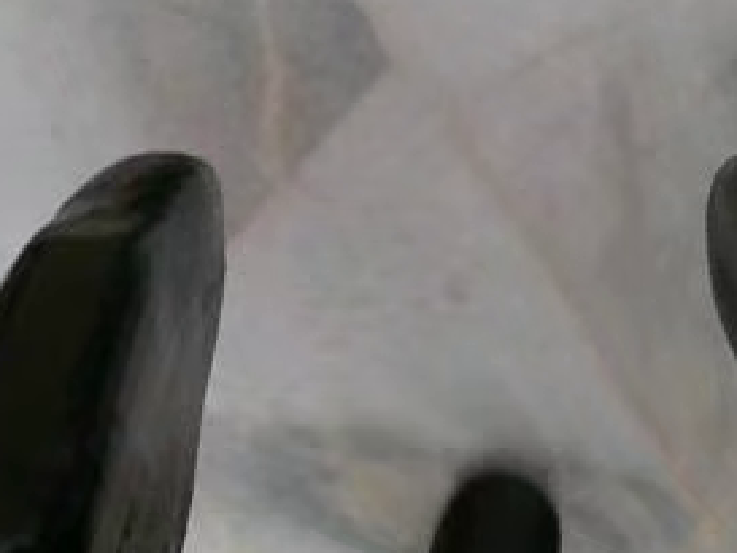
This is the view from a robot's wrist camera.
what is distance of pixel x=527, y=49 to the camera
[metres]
0.708
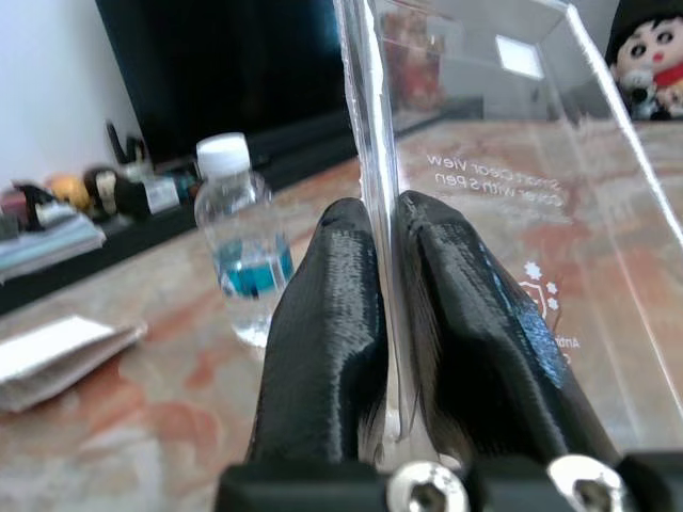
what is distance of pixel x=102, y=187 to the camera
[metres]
1.255
